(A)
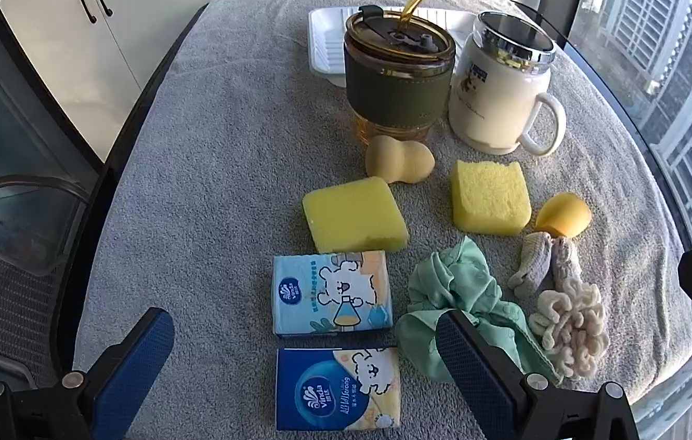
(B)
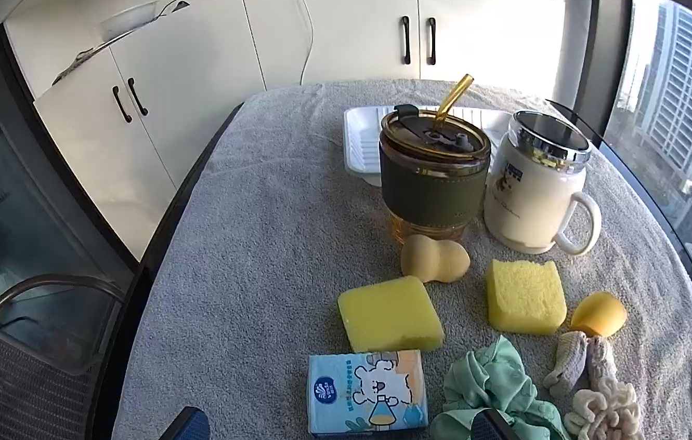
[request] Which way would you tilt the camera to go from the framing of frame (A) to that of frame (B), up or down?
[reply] up
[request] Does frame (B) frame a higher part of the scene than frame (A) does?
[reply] yes
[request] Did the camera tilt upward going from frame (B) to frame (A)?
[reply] no
